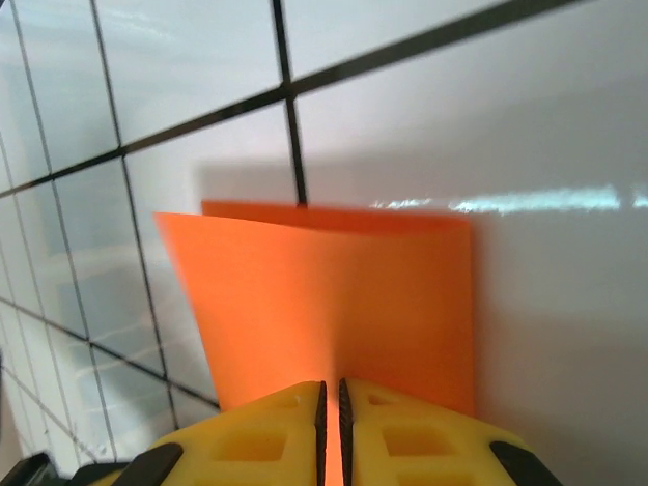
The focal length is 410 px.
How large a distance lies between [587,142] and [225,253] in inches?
3.40

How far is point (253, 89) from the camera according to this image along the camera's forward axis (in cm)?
10.7

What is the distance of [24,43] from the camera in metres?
0.218

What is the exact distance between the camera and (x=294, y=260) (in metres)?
0.093

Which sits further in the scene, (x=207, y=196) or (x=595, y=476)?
(x=207, y=196)

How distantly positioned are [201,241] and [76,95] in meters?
0.121

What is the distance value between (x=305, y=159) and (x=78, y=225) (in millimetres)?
175

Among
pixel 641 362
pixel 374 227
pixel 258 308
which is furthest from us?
pixel 258 308

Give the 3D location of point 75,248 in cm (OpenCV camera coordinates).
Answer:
(-14.0, 0.3, 23.0)

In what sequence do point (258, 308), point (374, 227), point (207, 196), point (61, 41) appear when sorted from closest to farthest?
point (374, 227) → point (258, 308) → point (207, 196) → point (61, 41)

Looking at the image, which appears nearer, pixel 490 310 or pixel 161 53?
pixel 490 310

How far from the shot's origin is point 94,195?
19.4 centimetres

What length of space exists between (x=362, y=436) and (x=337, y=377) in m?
0.031

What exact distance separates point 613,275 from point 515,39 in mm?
39

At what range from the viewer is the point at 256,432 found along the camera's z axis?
0.070 metres

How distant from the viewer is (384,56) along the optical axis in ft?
0.262

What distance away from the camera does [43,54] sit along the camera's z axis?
20.4 cm

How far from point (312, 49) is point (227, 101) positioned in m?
0.034

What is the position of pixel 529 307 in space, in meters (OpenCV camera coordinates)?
(0.036, 0.011, 0.070)

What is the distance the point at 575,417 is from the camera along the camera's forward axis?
0.225ft

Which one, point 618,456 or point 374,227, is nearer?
point 618,456

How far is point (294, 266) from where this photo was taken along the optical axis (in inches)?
3.70

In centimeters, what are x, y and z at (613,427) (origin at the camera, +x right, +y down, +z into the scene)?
(4.7, 3.0, 6.5)
